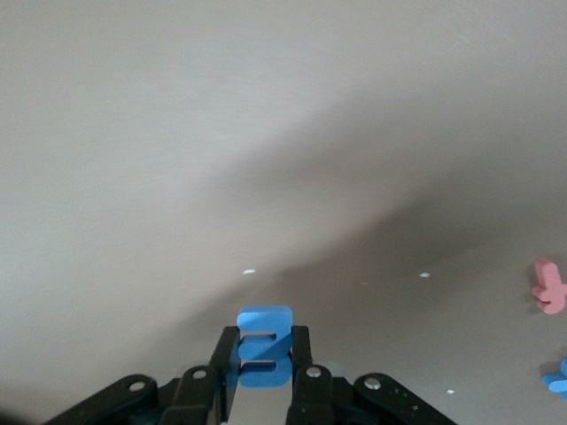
Query: Depth of the point at <117, 41> minus depth of the point at <194, 387>? Use a full sentence.
Result: Along the optical axis, the point at <117, 41> lies beyond the point at <194, 387> by 3.1 inches.
Query: the depth at the point at <137, 197>? Use a full sentence.
Result: Along the camera's viewing axis, the point at <137, 197> is 8.1 inches out.
Query: From the viewpoint of this shot, is the point at <80, 205> under 4 inches away?
Result: no
